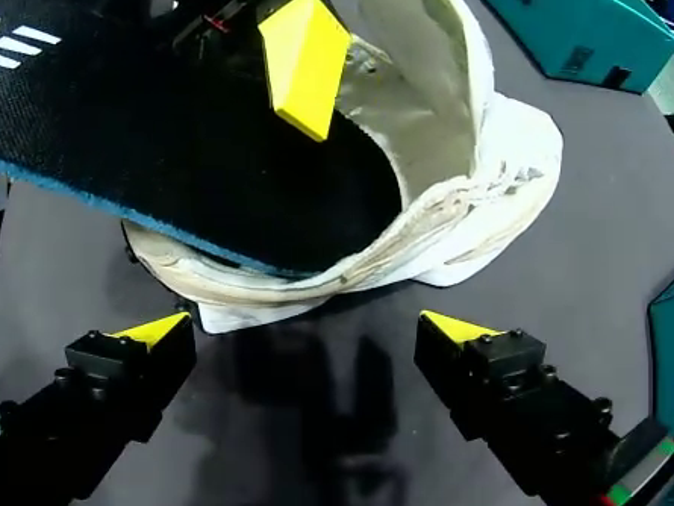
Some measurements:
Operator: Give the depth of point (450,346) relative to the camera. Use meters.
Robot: Approx. 0.088 meters.
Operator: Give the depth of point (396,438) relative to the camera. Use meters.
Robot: Approx. 0.178 meters.
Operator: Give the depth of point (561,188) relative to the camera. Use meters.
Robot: Approx. 0.239 meters.
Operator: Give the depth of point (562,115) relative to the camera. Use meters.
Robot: Approx. 0.268 meters.
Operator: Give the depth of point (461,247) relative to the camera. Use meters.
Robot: Approx. 0.164 meters.
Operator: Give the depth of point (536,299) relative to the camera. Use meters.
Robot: Approx. 0.209 meters.
